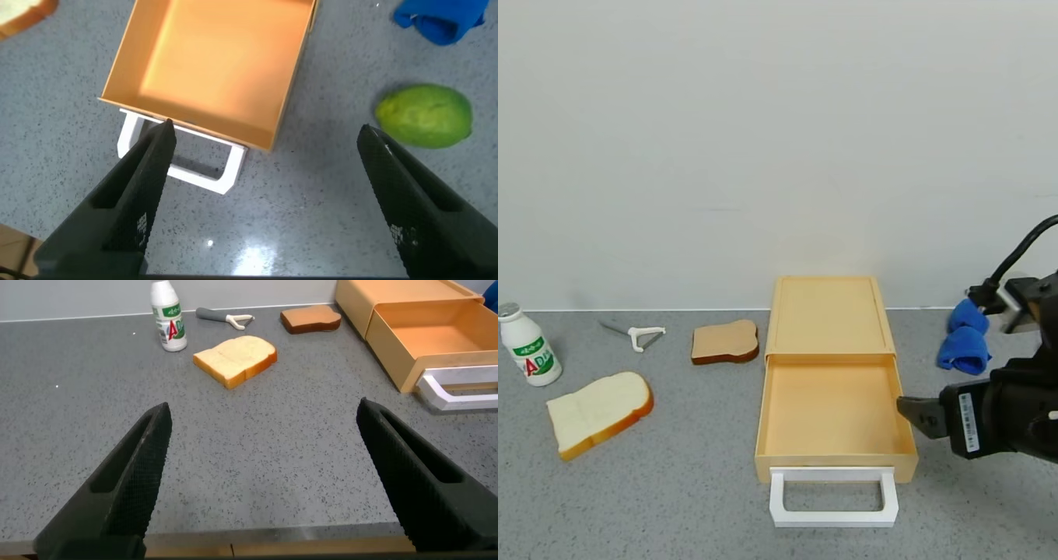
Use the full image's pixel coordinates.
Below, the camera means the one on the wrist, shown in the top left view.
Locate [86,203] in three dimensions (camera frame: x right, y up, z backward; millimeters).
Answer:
(-51, -19, -79)

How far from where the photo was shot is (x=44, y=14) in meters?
0.37

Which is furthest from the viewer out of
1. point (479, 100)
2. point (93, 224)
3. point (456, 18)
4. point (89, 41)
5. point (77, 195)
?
point (89, 41)

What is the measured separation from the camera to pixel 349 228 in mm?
280

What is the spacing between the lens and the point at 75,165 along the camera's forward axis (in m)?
0.33

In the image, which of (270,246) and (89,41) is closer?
(270,246)

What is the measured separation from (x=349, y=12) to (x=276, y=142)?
0.19 meters

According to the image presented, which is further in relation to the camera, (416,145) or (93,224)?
(416,145)

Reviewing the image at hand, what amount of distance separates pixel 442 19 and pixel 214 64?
0.27 m

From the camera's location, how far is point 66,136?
1.121 ft

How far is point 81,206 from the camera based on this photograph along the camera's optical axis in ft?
0.26

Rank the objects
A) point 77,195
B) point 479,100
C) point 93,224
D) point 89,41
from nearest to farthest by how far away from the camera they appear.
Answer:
point 93,224 → point 479,100 → point 77,195 → point 89,41

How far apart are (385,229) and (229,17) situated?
0.32 m

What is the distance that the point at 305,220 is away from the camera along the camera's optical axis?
0.29 m

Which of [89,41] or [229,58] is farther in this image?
[89,41]

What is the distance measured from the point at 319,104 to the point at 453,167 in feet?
0.53

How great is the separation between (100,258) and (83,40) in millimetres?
398

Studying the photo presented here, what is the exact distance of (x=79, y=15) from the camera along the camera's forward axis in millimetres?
367

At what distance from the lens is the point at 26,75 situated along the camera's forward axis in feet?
1.19

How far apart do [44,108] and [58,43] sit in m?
0.10

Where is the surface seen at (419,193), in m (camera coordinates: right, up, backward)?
(0.055, -0.016, -0.081)

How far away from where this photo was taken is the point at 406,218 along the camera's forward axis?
0.282ft

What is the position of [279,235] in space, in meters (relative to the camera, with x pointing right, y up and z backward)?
(0.037, -0.106, -0.289)
